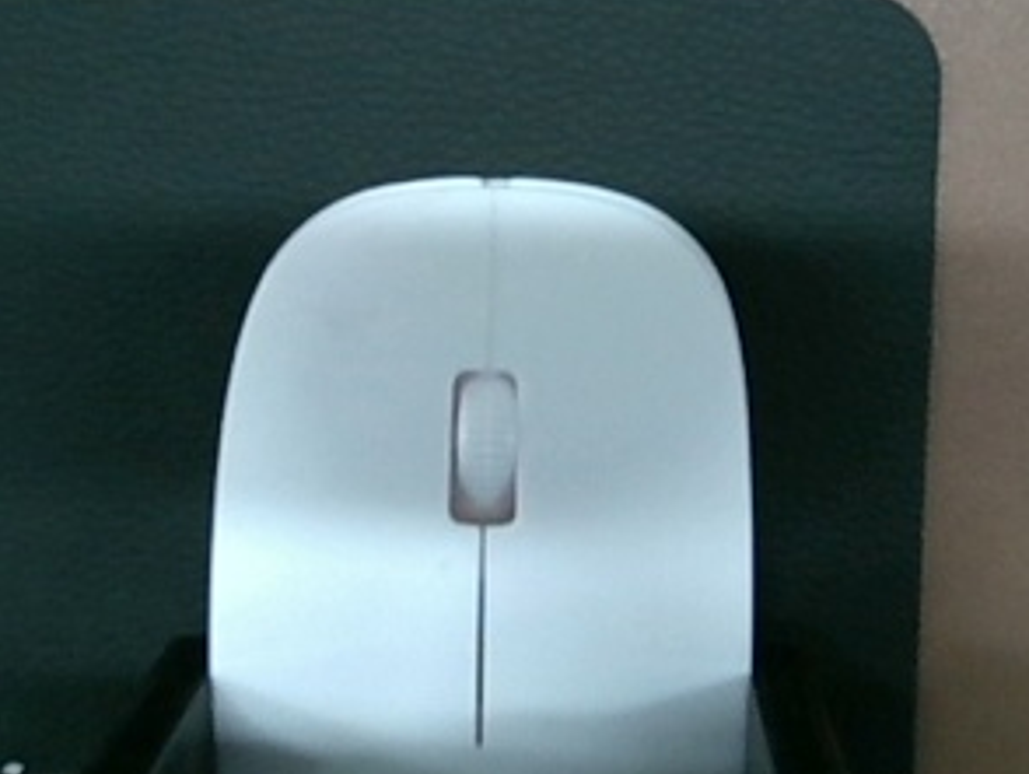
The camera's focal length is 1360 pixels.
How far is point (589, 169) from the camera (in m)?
0.160
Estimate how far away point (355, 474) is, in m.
0.146
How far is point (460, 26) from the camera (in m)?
0.159
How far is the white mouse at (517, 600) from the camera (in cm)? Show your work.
Physical size ≈ 5.8 cm
Endpoints: (211, 600), (750, 600)
Size in pixels = 750 - 211 = 539 px
Distance = focal length · physical size / size in pixels = 1360 · 5.8 / 539 = 14.6 cm
